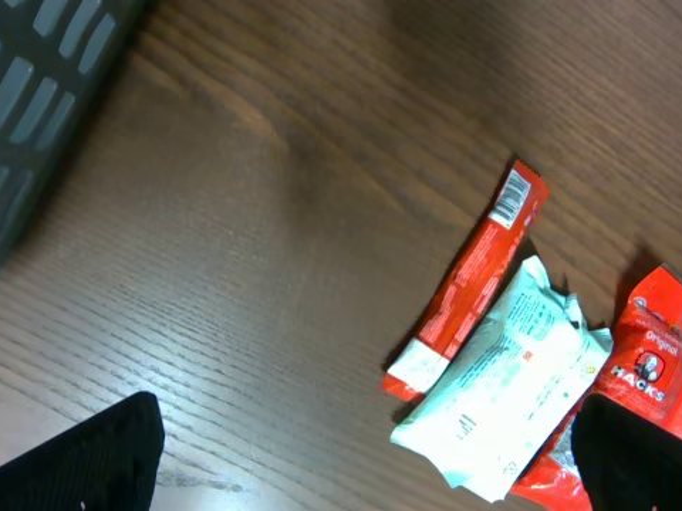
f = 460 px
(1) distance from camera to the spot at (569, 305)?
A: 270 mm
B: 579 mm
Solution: A
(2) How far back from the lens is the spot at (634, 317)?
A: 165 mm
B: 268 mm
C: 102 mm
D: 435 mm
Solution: B
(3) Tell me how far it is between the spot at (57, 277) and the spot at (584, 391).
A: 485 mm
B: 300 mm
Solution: B
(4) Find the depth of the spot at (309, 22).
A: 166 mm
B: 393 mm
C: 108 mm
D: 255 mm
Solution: D
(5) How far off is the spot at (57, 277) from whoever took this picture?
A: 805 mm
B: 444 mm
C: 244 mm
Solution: C
